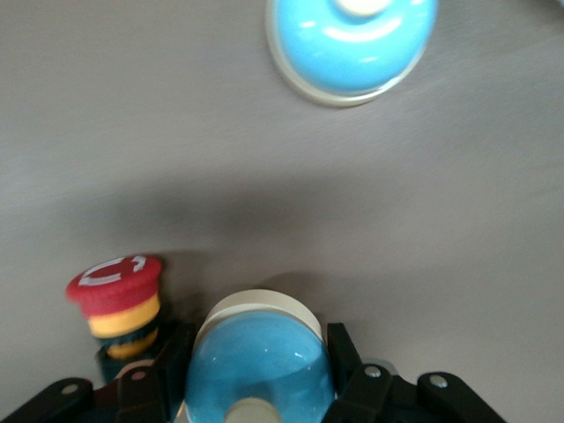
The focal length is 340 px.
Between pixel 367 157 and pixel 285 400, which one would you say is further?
pixel 367 157

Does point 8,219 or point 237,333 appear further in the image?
point 8,219

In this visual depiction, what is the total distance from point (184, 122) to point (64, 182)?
63mm

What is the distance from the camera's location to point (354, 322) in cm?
16.3

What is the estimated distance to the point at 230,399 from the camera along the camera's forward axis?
0.115 m

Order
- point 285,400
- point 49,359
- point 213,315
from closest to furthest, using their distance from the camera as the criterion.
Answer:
point 285,400 < point 213,315 < point 49,359

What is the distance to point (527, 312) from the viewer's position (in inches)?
6.30

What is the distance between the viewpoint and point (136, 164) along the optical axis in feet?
0.504

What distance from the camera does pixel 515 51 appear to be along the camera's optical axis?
0.141m

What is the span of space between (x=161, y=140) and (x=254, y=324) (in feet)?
0.293

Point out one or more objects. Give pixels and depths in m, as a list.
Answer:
- blue bell (255,360): 0.117 m

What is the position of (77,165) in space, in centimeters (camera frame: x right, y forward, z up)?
(-9.4, 15.5, 2.2)

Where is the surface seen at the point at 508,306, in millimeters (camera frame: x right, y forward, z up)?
(106, 160, -44)

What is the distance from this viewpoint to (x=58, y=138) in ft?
0.501

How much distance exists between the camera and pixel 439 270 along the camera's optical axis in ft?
0.518

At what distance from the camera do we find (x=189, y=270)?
6.38 inches

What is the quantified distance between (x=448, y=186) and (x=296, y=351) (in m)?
0.097

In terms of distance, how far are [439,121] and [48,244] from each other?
7.42 inches
